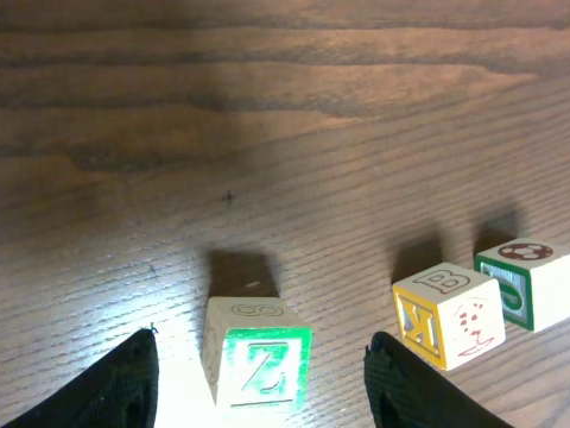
How far back from the lens is point (500, 277)?
(1) 23.1 inches (2) 12.8 inches (3) 7.1 inches
Answer:
3
farther from camera: point (381, 342) or point (5, 82)?
(1) point (381, 342) (2) point (5, 82)
Answer:
2
For this photo, is point (124, 107) or point (468, 258) closer to the camera?
(1) point (124, 107) (2) point (468, 258)
Answer:
1
Need depth of point (99, 238) from the camera.
(1) 2.3 inches (2) 10.7 inches (3) 5.0 inches
Answer:
3
I'd like the distance from the camera to point (12, 366).
(1) 4.8 inches (2) 1.4 inches (3) 2.6 inches
Answer:
1
Distance of point (381, 342) relative to point (5, 82)?
(1) 5.1 inches (2) 2.6 inches (3) 1.3 inches
Answer:
1
How far off is point (468, 258) from point (124, 107)?
(1) 6.6 inches (2) 3.6 inches
Answer:
1
